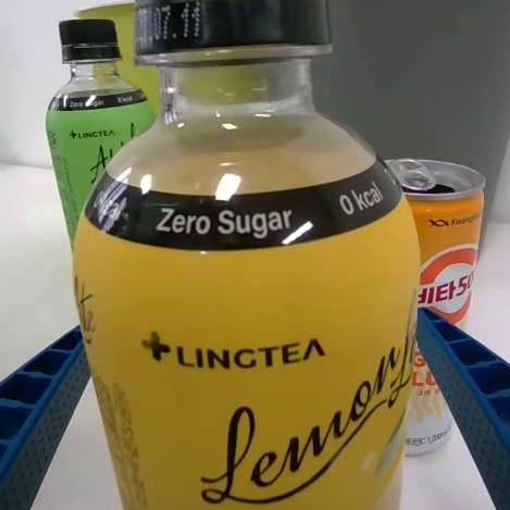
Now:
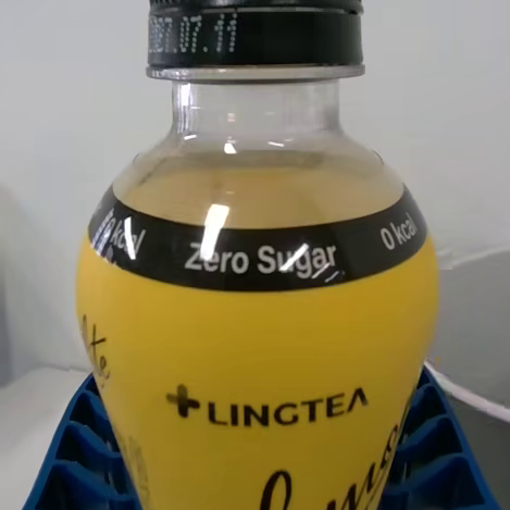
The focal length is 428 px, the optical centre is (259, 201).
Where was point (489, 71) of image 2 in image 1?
out of view
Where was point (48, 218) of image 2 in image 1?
out of view
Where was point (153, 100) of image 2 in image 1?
out of view
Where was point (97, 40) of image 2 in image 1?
out of view
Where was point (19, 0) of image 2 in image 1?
out of view
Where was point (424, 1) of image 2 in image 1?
out of view
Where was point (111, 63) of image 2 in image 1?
out of view
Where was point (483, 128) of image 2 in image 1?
out of view
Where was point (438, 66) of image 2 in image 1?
out of view
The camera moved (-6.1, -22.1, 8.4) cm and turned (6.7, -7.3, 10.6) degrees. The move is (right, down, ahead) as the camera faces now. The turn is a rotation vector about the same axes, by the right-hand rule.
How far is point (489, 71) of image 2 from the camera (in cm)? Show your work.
In image 1: out of view, so can't triangulate
Estimated depth ≈ 31.5 cm
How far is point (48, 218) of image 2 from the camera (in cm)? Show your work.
In image 1: out of view, so can't triangulate
Estimated depth ≈ 66.0 cm
